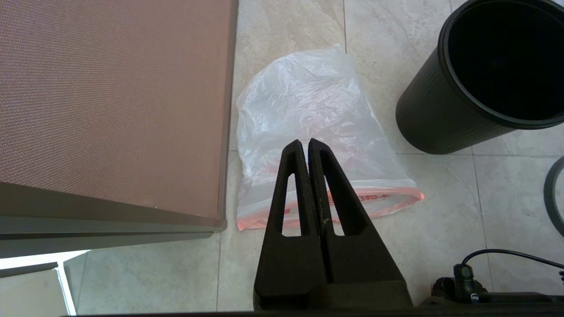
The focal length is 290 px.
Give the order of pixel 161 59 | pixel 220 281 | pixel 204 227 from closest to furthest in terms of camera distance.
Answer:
pixel 161 59 → pixel 204 227 → pixel 220 281

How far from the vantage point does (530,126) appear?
0.429 m

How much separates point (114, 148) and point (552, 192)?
35.60 inches

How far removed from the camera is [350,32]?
770 millimetres

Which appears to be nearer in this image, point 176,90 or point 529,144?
point 176,90

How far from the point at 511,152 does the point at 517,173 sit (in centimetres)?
5.2

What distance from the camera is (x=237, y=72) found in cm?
75.6

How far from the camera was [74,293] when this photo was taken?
63.3 centimetres

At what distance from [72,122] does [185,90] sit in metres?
0.235

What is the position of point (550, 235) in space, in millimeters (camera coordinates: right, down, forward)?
(625, 171, 655)

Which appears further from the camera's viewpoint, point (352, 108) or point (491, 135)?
point (352, 108)

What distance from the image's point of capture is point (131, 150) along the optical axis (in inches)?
11.26

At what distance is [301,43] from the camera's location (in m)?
0.766

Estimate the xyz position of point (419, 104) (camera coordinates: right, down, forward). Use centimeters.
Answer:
(28.3, -11.9, 58.1)

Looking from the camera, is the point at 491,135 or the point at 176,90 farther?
the point at 491,135

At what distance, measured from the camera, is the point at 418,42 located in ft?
2.493

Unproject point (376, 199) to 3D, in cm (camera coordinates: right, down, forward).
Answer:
(22.2, 8.7, 66.5)

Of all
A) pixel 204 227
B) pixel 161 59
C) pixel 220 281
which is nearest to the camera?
pixel 161 59

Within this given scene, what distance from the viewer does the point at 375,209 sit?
0.662 metres

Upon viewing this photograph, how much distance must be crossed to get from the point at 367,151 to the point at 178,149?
45.6 cm

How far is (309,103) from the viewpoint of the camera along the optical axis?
0.723 m

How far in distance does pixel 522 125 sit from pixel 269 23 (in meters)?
0.626

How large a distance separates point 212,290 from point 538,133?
877mm
